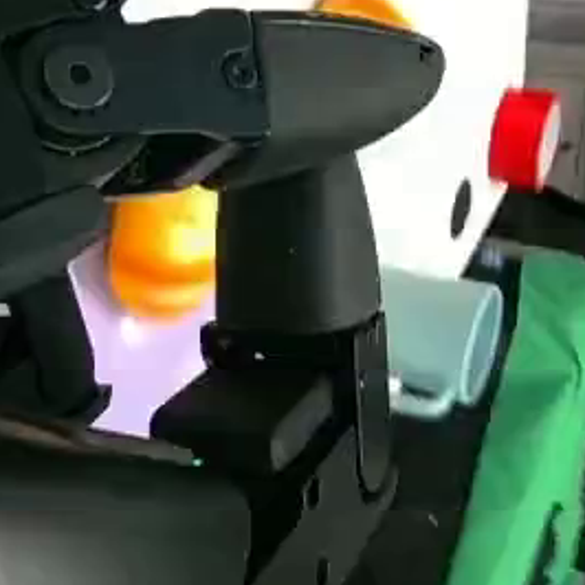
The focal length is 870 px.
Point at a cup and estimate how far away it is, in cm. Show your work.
Pixel: (445, 322)
Edges: (442, 280), (442, 416)
Size in pixels = 416 - 280 = 136 px
True size: about 8.8 cm
Depth = focal length * true size / size in pixels = 870 * 8.8 / 136 = 56.3 cm
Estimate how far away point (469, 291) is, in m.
0.557
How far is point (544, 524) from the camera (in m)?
1.103
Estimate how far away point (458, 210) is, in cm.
77.5
